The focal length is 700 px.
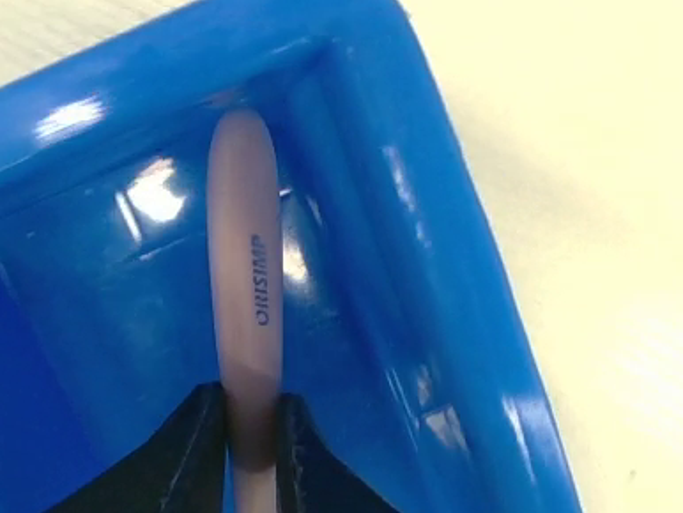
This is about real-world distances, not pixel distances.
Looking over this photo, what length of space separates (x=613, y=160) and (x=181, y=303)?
0.376 ft

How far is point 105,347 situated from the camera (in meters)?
0.169

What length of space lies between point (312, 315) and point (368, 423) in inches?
1.31

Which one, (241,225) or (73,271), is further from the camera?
(73,271)

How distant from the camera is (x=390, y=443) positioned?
18.3cm

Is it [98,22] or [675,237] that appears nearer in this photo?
[98,22]

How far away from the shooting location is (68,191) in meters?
0.163

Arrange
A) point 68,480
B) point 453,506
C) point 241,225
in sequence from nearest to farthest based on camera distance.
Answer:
point 241,225 < point 68,480 < point 453,506

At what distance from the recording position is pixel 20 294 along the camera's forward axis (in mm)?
163

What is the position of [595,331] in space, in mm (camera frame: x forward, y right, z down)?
(191, 67, 20)

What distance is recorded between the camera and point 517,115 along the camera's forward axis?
0.591 ft

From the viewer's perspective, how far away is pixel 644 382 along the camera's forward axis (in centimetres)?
19.6

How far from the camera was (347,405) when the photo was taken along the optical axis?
0.590ft

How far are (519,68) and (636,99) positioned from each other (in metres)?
0.031

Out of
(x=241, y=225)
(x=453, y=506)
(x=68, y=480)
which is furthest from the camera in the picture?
(x=453, y=506)

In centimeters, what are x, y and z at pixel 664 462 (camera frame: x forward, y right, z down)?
(20.0, 9.1, 5.9)

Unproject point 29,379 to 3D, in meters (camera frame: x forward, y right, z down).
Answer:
(0.156, -0.074, 0.029)

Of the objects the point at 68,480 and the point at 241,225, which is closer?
the point at 241,225

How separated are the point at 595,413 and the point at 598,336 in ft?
0.071

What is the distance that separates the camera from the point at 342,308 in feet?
0.577

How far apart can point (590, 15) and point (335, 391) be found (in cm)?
11.1

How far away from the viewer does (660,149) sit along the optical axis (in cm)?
18.7

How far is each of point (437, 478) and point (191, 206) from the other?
9.4 cm
